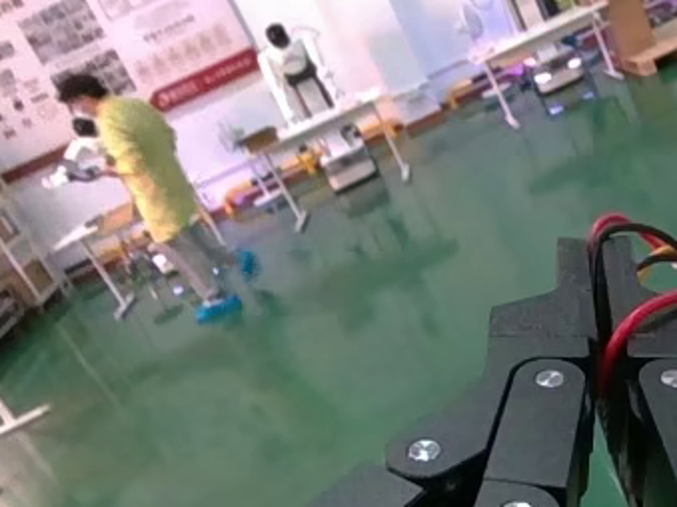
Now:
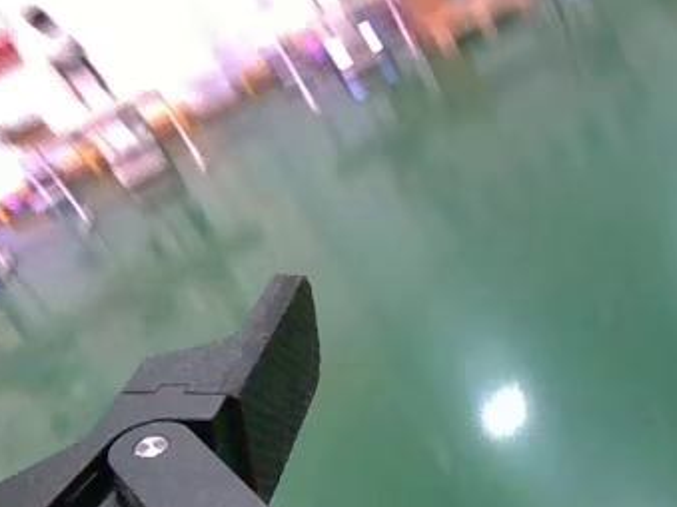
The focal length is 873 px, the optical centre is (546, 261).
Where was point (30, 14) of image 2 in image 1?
[272, 31]
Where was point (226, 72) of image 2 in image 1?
[434, 89]
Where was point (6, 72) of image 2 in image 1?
[247, 81]
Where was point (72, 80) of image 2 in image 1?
[300, 91]
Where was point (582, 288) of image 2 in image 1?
out of view
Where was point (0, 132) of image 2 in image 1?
[235, 134]
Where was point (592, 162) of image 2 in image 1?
out of view
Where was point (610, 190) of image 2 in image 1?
out of view
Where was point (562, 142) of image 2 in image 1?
out of view
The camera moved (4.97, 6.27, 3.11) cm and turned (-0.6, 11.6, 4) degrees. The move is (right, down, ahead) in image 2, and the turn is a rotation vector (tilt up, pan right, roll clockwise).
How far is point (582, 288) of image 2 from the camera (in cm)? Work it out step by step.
In image 1: out of view, so can't triangulate
Estimated depth ≈ 278.2 cm
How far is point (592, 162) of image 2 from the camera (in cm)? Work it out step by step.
In image 1: out of view, so can't triangulate
Estimated depth ≈ 339.0 cm
